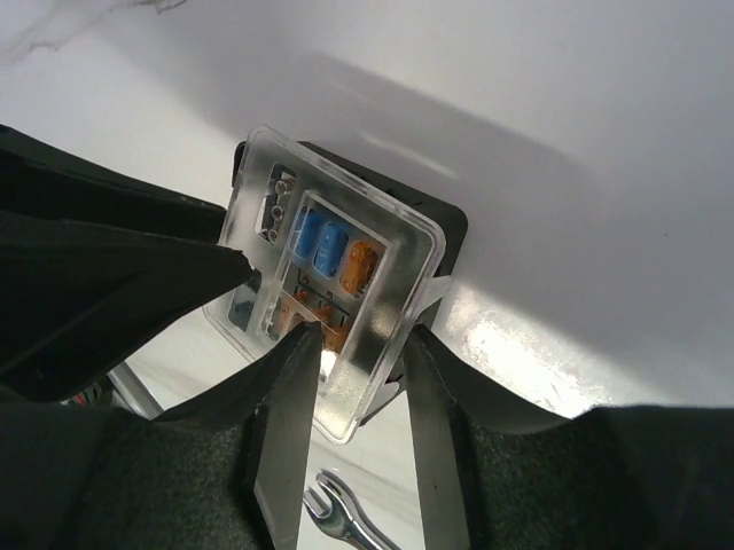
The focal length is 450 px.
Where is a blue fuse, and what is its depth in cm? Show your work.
Position in the image: (335, 237)
Edge pixels: (321, 273), (339, 224)
Size in pixels = √((339 − 321)² + (273 − 224)²) = 52 px
Physical size ≈ 1.8 cm
Distance from the camera = focal length × physical size ÷ size in pixels = 450 × 1.8 ÷ 52 = 15.6 cm
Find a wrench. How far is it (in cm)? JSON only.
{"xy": [345, 521], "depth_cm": 23.6}
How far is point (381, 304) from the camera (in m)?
0.142
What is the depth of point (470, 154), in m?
0.151
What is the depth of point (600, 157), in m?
0.129
